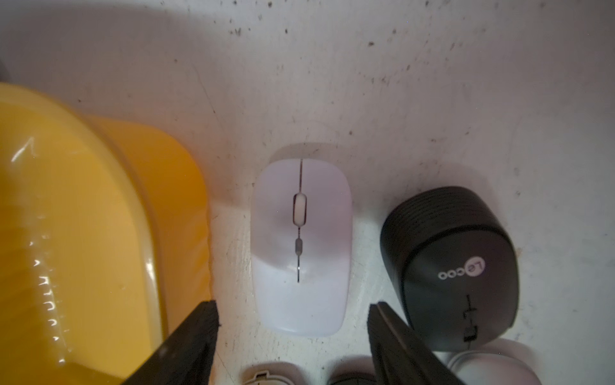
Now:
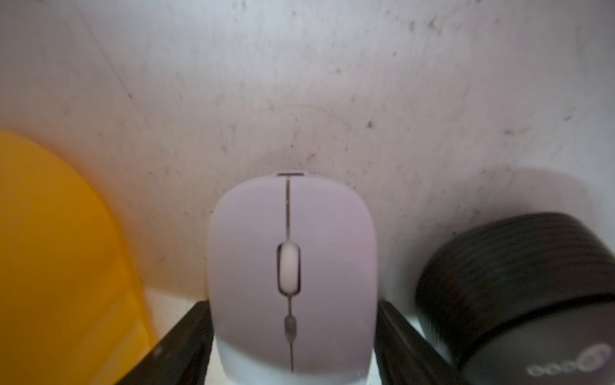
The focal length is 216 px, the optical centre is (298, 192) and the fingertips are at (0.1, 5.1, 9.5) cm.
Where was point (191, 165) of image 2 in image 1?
[243, 153]
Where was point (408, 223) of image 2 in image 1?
[376, 196]
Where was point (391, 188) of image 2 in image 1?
[364, 172]
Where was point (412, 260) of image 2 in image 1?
[378, 221]
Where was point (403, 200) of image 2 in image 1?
[372, 180]
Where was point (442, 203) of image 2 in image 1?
[397, 183]
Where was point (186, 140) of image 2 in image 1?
[242, 138]
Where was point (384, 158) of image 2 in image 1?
[359, 153]
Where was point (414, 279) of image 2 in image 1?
[378, 232]
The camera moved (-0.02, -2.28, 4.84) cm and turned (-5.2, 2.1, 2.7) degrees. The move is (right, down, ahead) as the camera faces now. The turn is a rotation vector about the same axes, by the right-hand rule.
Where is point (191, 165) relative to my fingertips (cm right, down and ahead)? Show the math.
Match in image 1: (243, 153)
Lens distortion: small
Without the rotation = (243, 153) rotated by (5.2, -2.1, -2.7) degrees = (231, 135)
Disparity in x = 231 - 191 = 40 px
Pixels from centre = 231 - 298 = -67 px
Depth = (focal length · move right - pixels from centre · move ahead) / disparity = (216 · (-0.02) - (-67) · 4.84) / 40 = (-4.32 - (-324.28)) / 40 = 319.96 / 40 = 8.0 cm
Right of the camera = (x - centre x) · depth / focal length = (191 - 298) · 8.0 / 216 = -4.0 cm
Down from the camera = (y - centre y) · depth / focal length = (165 - 192) · 8.0 / 216 = -1.0 cm
Offset = (right, down, depth) - fingertips = (-4.0, -1.0, 8.0) - (0.1, 5.1, 9.5) = (-4.1, -6.1, -1.5) cm
If I closed now, would that point be between the fingertips? no
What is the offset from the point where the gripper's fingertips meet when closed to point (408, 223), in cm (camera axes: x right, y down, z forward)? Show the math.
Match in image 1: (376, 196)
Lens distortion: small
Without the rotation = (376, 196) rotated by (5.2, -2.1, -2.7) degrees = (367, 173)
Disparity in y = 173 - 223 = -50 px
Pixels from centre = 173 - 192 = -19 px
Depth = (focal length · move down - pixels from centre · move ahead) / disparity = (216 · (-2.28) - (-19) · 4.84) / (-50) = (-492.48 - (-91.96)) / (-50) = -400.52 / (-50) = 8.0 cm
Right of the camera = (x - centre x) · depth / focal length = (408 - 298) · 8.0 / 216 = 4.1 cm
Down from the camera = (y - centre y) · depth / focal length = (223 - 192) · 8.0 / 216 = 1.1 cm
Offset = (right, down, depth) - fingertips = (4.1, 1.1, 8.0) - (0.1, 5.1, 9.5) = (4.0, -4.0, -1.5) cm
If I closed now, would that point be between the fingertips? no
